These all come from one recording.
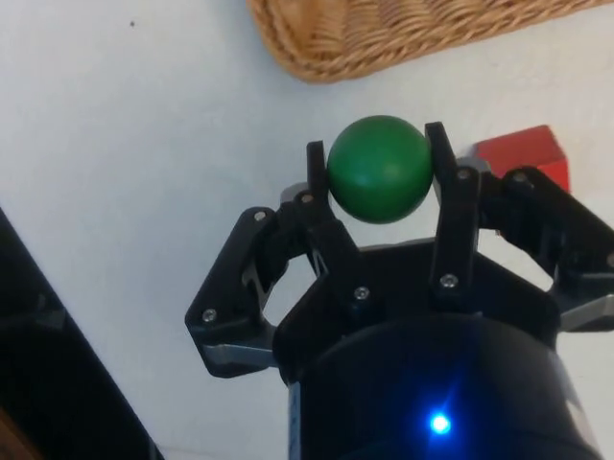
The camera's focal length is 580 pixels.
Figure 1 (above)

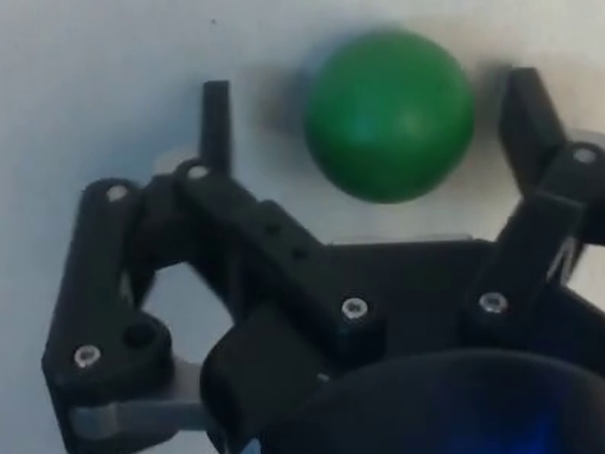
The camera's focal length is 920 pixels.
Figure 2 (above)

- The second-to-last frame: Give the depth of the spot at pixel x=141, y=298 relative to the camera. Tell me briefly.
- Around 53.3 cm.
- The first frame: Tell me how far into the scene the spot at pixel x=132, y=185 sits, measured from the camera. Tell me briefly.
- About 45.7 cm.
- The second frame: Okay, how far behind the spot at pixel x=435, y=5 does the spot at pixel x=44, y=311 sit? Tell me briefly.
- Something like 7.6 cm.
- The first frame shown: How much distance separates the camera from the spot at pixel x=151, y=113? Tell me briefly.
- 41.9 cm, roughly.
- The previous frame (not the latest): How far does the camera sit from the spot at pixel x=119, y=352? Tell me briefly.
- Around 58.1 cm.
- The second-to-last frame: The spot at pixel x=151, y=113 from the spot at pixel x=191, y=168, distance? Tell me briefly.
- Around 5.0 cm, point to point.
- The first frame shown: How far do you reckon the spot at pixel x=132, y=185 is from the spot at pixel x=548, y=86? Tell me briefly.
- About 31.0 cm.
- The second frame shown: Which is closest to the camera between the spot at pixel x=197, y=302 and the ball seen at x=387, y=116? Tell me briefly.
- The ball seen at x=387, y=116, by the look of it.
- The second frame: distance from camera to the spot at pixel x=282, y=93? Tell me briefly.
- The depth is 26.3 cm.
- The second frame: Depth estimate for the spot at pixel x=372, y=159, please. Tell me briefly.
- It's about 22.8 cm away.
